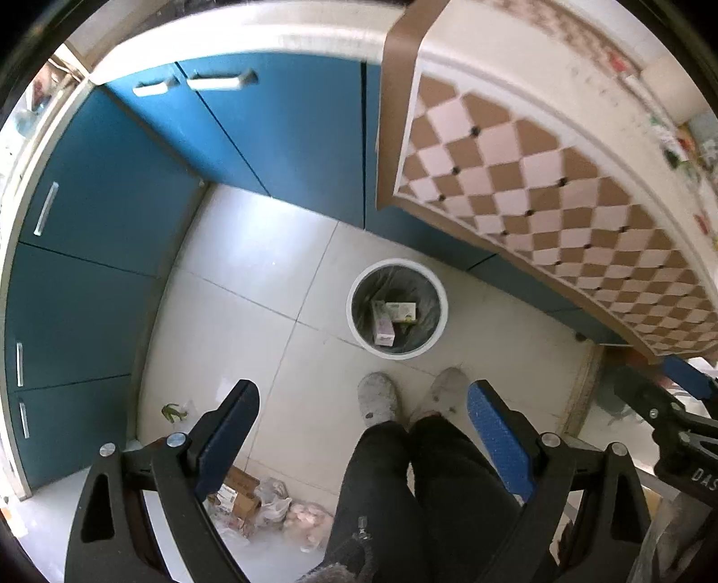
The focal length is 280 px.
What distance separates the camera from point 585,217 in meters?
0.262

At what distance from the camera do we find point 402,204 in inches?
18.98

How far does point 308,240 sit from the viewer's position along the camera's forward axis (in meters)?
0.944

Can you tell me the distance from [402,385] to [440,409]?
162 mm

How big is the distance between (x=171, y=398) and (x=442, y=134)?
124.4 cm

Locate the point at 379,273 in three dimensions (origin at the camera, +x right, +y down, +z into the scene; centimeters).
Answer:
(5.2, -4.5, 70.8)

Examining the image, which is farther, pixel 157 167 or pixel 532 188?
pixel 157 167

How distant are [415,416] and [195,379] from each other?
0.836 m

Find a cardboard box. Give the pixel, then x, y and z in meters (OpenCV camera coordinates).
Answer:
[244,506], at (-0.417, 0.766, 0.706)

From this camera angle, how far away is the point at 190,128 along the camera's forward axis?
0.490m

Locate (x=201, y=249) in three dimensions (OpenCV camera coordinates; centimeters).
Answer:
(-61.6, -17.1, 95.1)

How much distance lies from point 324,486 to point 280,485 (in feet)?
0.569

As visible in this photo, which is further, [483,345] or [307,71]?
[483,345]

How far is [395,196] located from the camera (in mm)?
462

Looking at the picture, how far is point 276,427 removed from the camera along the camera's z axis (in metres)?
0.878

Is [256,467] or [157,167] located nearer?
[157,167]

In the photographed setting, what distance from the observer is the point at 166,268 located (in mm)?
902

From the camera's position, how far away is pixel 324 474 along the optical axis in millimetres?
856

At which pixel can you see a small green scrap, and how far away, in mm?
(173, 412), 880 mm

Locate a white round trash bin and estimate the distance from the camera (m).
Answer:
(438, 314), 0.668 m
